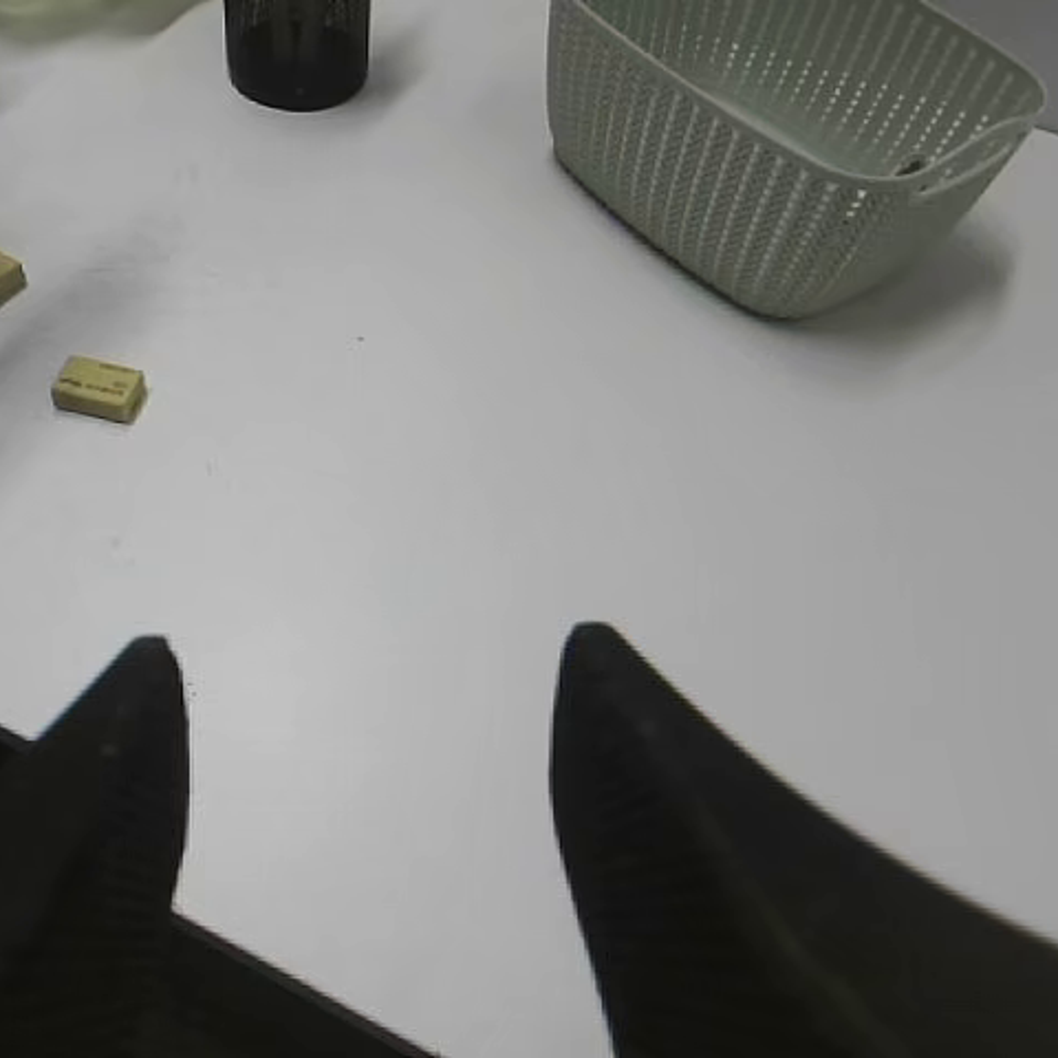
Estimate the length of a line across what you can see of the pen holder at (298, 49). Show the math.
True size ≈ 7.7 cm
Edge pixels: (225, 56), (369, 56)
Size in pixels = 369 - 225 = 144 px
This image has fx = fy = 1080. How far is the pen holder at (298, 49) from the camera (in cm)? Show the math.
Distance = focal length × true size / size in pixels = 1080 × 7.7 / 144 = 57.8 cm
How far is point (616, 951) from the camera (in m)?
0.10
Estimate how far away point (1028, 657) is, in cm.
39.6
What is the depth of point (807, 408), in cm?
46.7
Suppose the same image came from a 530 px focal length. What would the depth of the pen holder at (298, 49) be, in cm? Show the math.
Distance = focal length × true size / size in pixels = 530 × 7.7 / 144 = 28.3 cm
